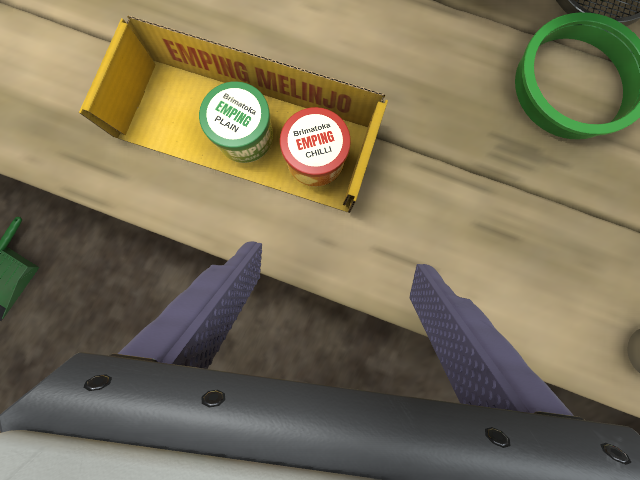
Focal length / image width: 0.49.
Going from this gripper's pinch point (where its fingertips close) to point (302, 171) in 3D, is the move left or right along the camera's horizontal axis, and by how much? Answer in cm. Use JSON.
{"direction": "left", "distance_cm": 2.8}

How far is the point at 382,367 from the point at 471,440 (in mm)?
1135

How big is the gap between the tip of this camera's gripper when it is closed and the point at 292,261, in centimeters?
15.6

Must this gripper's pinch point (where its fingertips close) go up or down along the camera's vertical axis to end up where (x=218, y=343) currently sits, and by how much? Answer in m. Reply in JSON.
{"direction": "down", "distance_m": 0.023}

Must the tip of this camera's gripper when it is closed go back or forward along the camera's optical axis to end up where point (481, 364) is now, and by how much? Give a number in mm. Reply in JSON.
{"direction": "back", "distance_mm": 96}

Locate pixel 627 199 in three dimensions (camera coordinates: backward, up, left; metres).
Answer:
(-0.370, 0.046, -0.349)

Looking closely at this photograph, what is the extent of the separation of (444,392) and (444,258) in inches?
36.95

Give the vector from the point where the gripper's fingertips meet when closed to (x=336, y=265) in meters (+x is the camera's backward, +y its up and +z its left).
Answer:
(-0.151, -0.009, -0.007)

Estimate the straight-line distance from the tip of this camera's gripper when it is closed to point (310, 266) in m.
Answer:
0.15

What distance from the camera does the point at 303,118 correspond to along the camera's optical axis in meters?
0.32

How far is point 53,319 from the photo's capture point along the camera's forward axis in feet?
3.69

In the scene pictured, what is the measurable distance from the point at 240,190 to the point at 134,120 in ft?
0.48

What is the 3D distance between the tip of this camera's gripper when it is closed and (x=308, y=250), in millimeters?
155

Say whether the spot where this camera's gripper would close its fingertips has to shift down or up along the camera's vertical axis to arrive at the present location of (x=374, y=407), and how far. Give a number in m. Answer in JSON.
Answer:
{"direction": "down", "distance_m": 0.016}

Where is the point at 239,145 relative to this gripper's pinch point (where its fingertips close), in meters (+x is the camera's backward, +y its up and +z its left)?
(-0.112, 0.112, 0.089)

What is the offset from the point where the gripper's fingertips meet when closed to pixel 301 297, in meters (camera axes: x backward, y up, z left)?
(-0.935, -0.182, 0.075)

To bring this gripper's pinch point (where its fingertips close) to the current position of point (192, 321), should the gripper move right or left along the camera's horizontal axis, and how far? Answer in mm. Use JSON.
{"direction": "left", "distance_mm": 54}

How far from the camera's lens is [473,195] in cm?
37.0

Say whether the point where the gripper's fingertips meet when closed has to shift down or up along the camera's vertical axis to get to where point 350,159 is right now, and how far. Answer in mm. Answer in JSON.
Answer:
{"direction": "up", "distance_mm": 111}

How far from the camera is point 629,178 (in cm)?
37.4
